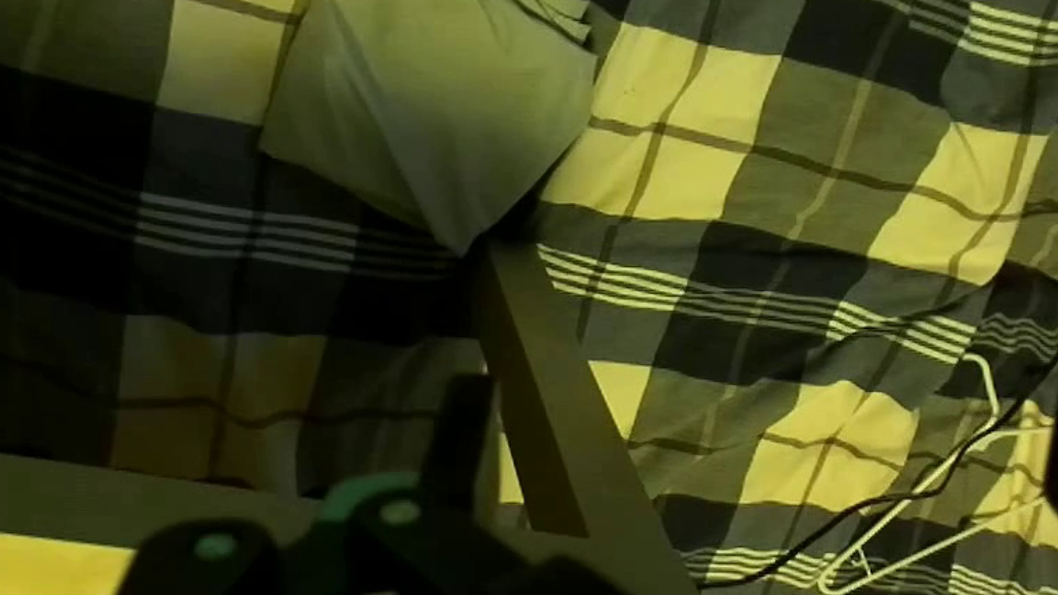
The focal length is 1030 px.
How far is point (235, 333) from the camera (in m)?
0.788
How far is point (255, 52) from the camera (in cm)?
69.3
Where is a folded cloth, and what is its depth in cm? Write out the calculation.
Position in the image: (444, 80)
Opposite edges: (309, 6), (568, 148)
Size in the image = √((568 - 309)² + (148 - 6)²) = 295 px
Actual size ≈ 20.4 cm
Distance = focal length × actual size / size in the image = 1030 × 20.4 / 295 = 71.2 cm
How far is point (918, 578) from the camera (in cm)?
113.1
